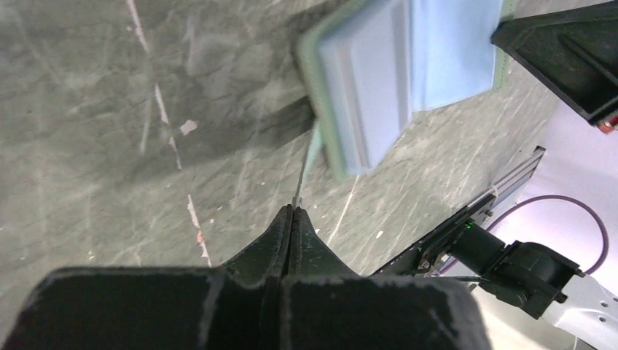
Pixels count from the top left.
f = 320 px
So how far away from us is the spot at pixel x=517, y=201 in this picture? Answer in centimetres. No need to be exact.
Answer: 69 cm
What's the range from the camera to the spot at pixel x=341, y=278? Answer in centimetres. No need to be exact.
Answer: 3 cm
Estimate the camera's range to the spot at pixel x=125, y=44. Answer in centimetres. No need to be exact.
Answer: 11 cm
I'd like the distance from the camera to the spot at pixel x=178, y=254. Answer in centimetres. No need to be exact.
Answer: 18 cm
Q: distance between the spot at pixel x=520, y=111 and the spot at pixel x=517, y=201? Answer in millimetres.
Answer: 365 mm
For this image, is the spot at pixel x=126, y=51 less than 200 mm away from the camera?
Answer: yep
